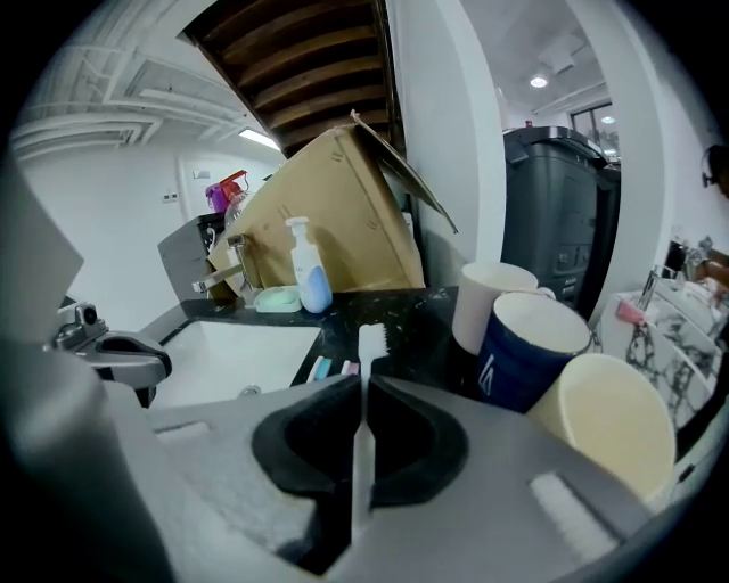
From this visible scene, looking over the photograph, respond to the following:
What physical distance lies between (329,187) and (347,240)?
98 mm

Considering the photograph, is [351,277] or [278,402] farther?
[351,277]

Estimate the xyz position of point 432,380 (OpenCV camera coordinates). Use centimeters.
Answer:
(6.8, 9.4, 16.0)

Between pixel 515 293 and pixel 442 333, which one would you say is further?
pixel 442 333

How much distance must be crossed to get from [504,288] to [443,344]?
4.12 inches

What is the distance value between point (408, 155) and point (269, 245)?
2.084 metres

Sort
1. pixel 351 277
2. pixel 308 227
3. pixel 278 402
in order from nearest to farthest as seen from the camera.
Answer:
pixel 278 402, pixel 308 227, pixel 351 277

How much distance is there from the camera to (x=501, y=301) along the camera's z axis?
0.112m

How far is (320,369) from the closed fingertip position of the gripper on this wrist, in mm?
94

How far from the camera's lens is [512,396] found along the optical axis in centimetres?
8.5

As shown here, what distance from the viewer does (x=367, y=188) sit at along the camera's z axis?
0.247m

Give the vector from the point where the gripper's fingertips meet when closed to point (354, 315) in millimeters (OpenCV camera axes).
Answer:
(-13, -9, 184)

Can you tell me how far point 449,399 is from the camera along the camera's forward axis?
71 mm

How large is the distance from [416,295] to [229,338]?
1.487 feet

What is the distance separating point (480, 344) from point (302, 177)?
0.345 m

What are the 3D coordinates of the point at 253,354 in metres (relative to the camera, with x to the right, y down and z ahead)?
(-0.263, 0.149, 0.344)

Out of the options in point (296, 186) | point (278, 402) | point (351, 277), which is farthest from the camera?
point (351, 277)

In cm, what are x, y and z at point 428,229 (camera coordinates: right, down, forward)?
(46.6, -45.9, 120.6)

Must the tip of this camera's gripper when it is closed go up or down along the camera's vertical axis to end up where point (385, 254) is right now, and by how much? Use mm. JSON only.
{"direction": "up", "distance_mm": 121}

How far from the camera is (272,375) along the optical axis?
0.331 m

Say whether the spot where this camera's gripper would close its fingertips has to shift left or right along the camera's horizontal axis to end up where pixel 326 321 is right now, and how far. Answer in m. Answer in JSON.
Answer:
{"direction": "left", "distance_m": 0.062}

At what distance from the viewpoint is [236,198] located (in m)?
0.479

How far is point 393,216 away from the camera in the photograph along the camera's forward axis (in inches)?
11.50

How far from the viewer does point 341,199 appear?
26.1 centimetres

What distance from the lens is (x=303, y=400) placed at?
0.217ft

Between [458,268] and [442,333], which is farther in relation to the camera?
[458,268]

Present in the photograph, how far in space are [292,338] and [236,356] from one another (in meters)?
0.222
